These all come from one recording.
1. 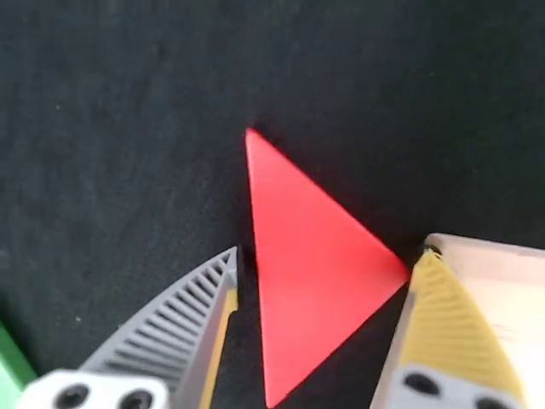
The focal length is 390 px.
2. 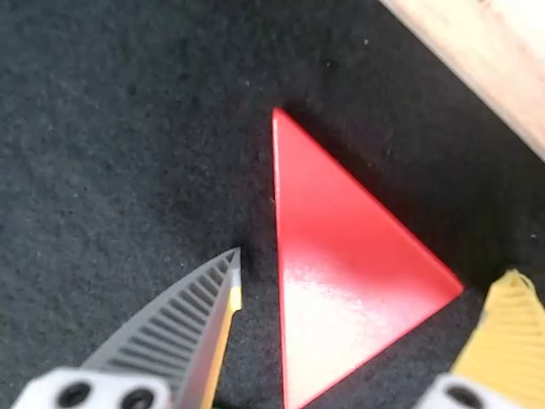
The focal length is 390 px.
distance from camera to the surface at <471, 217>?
10.5 cm
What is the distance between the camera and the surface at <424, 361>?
11.9 cm
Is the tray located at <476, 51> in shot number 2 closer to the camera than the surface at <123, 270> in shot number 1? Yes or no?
Yes
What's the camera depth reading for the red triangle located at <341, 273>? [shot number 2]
11.1 cm
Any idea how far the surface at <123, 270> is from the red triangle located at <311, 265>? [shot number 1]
5.7 cm
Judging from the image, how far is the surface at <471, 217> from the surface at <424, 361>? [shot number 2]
4.7 cm
